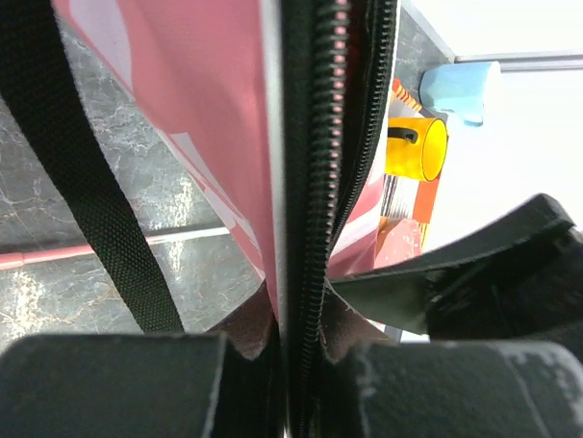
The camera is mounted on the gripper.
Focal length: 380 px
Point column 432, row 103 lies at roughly 634 mm from the camera.
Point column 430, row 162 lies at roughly 533 mm from the camera.
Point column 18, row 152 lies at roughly 239 mm from the camera.
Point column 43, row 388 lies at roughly 33 mm from the camera.
